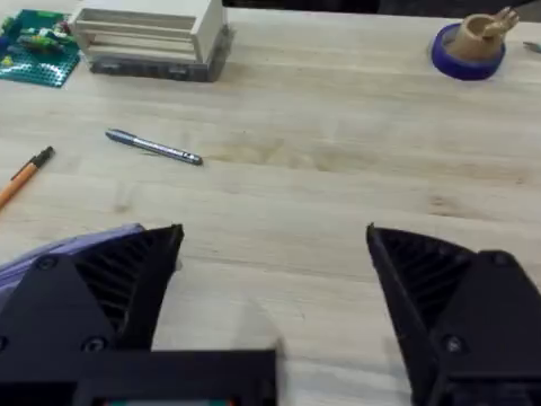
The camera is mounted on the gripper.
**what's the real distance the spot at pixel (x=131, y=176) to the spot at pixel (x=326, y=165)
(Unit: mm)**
About 248 millimetres

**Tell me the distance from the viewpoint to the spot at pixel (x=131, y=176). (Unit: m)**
About 0.526 metres

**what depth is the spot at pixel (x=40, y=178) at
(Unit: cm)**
About 53.4 centimetres

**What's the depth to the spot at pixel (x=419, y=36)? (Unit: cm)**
About 62.6 centimetres

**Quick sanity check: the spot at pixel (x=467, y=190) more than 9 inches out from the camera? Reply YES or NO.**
YES

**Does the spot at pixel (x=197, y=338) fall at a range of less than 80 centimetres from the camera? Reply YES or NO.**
YES

